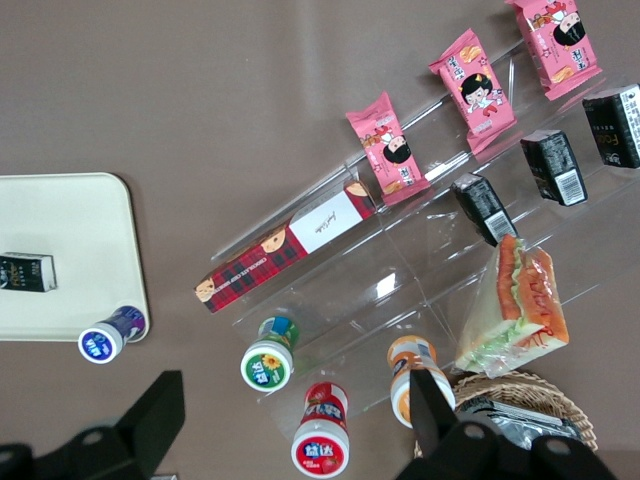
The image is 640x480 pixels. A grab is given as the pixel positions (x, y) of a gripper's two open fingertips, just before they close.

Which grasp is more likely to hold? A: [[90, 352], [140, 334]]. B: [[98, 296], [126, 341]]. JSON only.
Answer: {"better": "A", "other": "finger_hits_object"}

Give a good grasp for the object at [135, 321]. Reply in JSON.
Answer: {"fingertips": [[92, 316], [127, 355]]}

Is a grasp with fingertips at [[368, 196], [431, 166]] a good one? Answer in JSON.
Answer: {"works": false, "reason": "blocked"}

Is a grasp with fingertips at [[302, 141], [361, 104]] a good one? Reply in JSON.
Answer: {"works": false, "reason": "slips"}

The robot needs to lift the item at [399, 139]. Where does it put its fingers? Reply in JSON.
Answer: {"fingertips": [[346, 144], [407, 108]]}

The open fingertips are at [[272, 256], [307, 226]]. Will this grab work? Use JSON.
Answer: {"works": false, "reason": "too_narrow"}

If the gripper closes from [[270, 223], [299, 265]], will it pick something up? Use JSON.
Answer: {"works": true}

